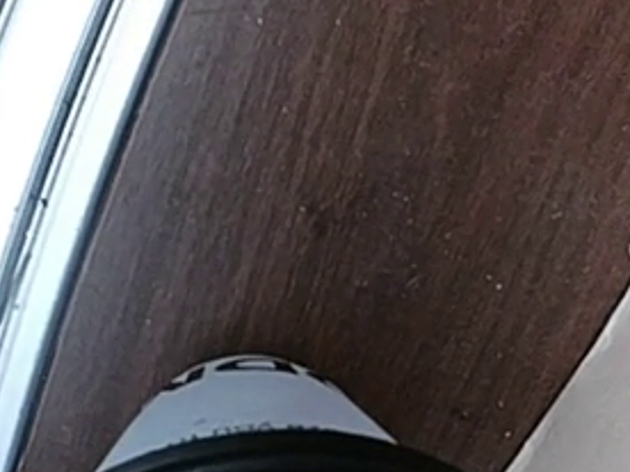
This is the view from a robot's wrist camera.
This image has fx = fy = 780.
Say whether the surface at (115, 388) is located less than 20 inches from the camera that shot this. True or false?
True.
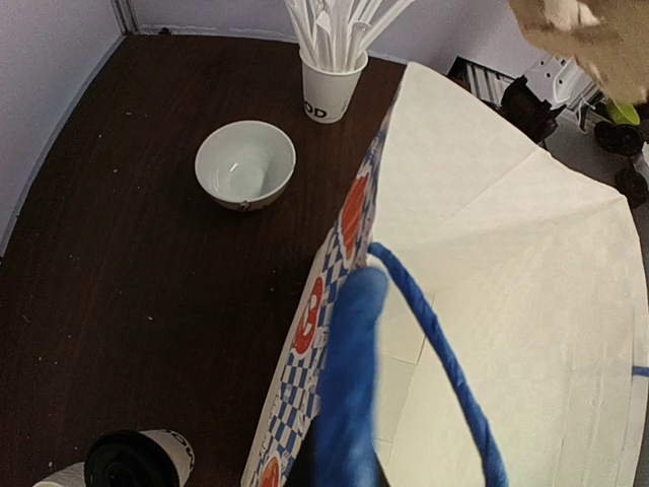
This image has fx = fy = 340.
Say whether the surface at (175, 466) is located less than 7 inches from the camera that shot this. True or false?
False.
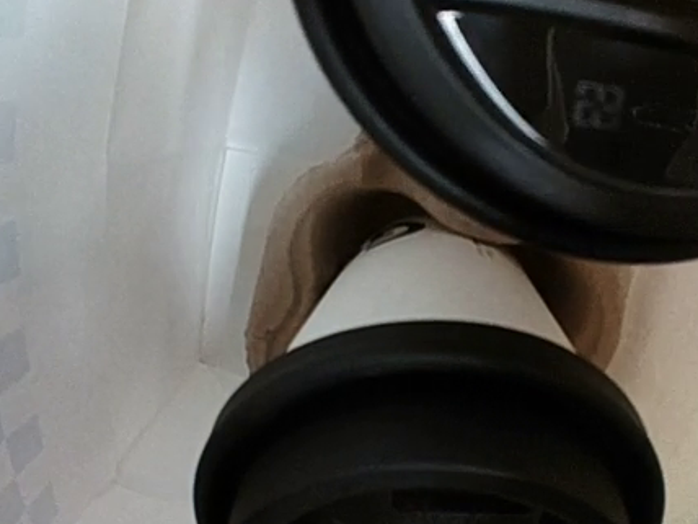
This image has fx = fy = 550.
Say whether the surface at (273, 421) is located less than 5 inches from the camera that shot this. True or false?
True.
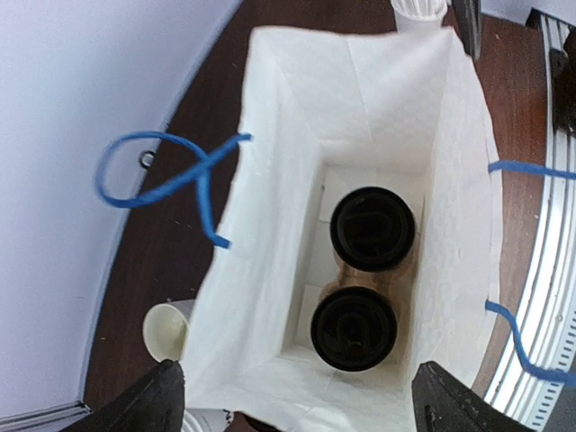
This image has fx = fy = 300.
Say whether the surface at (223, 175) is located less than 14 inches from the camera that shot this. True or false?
False.
